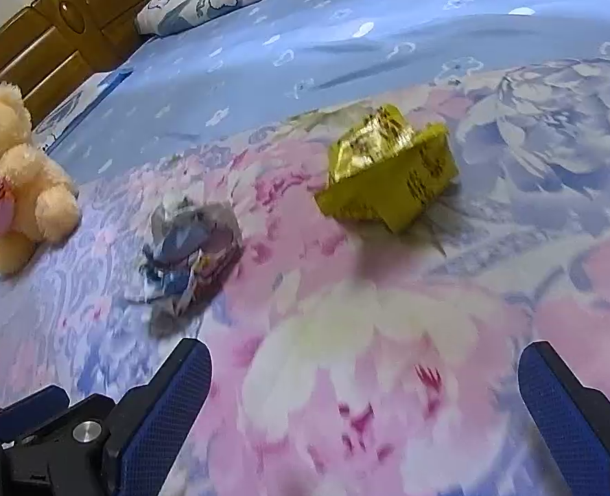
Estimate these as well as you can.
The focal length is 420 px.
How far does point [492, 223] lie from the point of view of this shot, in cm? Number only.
18

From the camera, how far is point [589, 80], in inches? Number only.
8

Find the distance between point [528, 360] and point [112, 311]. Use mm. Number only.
278

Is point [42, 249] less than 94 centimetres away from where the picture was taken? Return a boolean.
True

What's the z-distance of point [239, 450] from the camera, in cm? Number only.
17

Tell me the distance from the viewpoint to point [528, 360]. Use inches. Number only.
4

